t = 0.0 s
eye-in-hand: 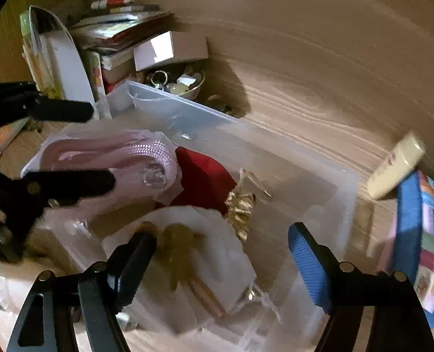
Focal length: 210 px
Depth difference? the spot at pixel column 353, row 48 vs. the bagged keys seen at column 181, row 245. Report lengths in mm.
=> 24
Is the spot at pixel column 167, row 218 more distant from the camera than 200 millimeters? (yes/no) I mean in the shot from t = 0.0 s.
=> No
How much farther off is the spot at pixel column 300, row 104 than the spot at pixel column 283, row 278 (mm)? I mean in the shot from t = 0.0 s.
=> 73
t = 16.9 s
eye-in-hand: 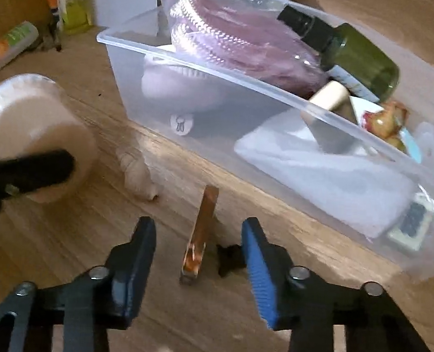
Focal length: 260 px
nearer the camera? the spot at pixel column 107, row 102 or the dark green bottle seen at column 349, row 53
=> dark green bottle seen at column 349, row 53
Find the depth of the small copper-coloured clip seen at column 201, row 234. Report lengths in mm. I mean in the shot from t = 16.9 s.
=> 116
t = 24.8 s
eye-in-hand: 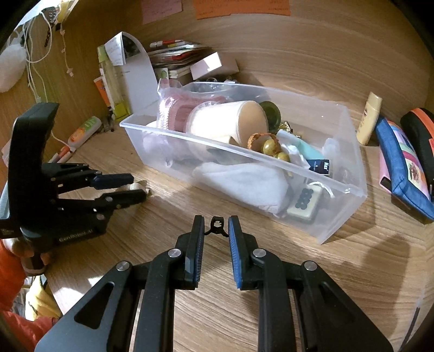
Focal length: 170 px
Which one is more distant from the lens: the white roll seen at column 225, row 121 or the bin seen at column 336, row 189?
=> white roll
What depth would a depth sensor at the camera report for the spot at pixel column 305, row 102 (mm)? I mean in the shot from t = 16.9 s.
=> 95
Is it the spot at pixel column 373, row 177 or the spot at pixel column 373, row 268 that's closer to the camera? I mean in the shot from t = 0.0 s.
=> spot at pixel column 373, row 268
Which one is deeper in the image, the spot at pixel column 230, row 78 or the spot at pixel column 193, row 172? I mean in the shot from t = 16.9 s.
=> spot at pixel column 193, row 172
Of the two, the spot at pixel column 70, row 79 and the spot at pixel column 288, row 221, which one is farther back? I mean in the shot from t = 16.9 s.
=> spot at pixel column 70, row 79
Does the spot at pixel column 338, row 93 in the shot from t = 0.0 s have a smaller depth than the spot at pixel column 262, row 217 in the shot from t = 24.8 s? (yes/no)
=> No
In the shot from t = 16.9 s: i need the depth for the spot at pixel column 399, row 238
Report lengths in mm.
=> 113
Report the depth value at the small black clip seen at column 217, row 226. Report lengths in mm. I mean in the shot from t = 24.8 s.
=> 124
